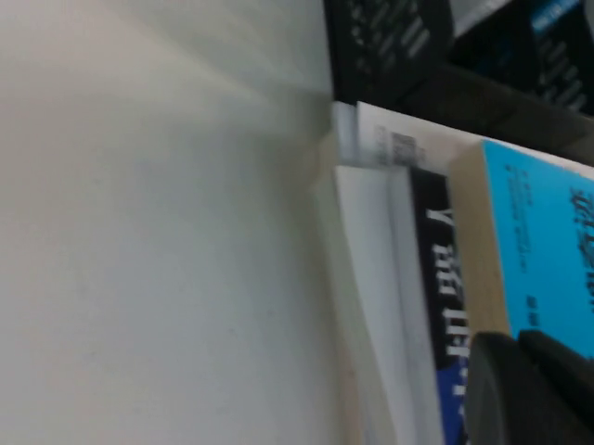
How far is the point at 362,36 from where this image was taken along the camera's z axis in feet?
1.340

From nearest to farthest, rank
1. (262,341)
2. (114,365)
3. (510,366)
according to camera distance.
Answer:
(510,366)
(114,365)
(262,341)

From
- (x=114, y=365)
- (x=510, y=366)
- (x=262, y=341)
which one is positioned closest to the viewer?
(x=510, y=366)

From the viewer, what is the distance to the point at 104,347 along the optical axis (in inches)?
10.29

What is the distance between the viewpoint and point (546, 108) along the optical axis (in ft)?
1.187

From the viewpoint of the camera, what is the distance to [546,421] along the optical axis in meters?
0.077

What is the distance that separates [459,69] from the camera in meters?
0.323

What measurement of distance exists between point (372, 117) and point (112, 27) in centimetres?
16.3

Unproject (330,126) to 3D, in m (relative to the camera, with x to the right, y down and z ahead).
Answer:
(0.027, -0.075, 0.404)

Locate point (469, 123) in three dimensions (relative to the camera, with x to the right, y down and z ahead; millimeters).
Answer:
(115, -70, 369)

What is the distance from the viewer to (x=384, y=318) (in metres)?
0.276

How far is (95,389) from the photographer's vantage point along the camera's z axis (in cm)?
25.2

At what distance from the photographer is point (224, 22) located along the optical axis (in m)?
0.388

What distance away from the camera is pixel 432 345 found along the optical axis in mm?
268

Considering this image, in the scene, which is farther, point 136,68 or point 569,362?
point 136,68

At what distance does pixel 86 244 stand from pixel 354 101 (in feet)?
0.713

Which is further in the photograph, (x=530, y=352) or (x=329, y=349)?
(x=329, y=349)

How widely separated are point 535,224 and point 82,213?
0.755ft

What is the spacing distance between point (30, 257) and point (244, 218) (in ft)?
0.389

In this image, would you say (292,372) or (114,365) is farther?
(292,372)

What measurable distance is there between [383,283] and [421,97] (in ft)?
0.411

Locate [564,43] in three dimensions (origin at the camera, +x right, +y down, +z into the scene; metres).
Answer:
(0.223, -0.154, 0.464)

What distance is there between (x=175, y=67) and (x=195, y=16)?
49mm
